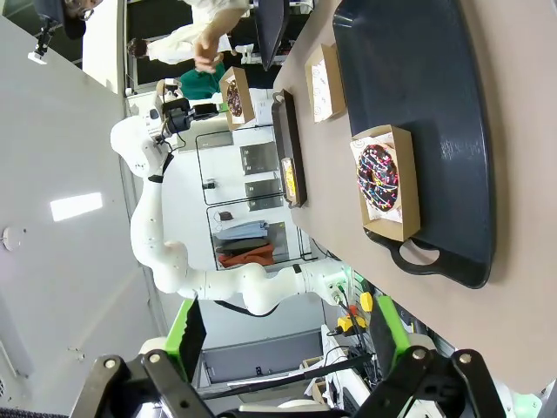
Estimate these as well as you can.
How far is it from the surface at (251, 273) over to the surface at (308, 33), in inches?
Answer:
31.9 in
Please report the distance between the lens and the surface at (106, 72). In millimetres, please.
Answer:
3322 mm
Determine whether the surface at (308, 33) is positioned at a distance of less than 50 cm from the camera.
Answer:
No
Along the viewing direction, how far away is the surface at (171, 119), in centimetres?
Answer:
75.0 cm
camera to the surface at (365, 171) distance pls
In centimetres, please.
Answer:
43.2 cm
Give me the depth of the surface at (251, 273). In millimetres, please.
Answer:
1128 mm
